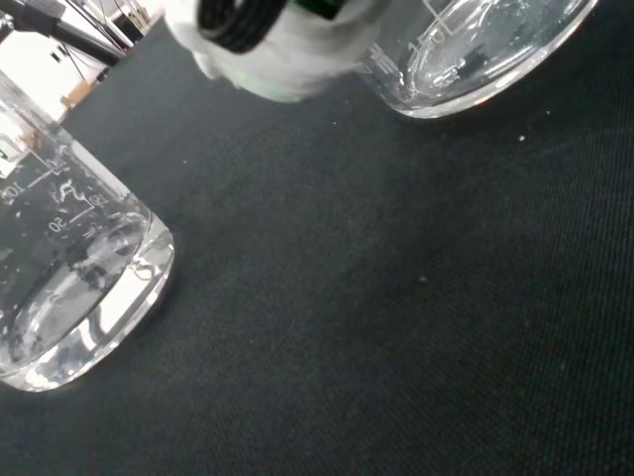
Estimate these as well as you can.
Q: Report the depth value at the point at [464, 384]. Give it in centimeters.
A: Roughly 8.8 cm from the viewpoint.
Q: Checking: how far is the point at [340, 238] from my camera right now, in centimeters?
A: 13.6 cm, roughly.
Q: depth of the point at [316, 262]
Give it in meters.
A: Its depth is about 0.135 m.
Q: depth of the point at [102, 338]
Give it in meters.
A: Roughly 0.161 m.
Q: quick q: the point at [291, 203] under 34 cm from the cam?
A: Yes.
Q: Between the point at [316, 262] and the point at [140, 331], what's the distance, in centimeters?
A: Somewhere around 5.7 cm.
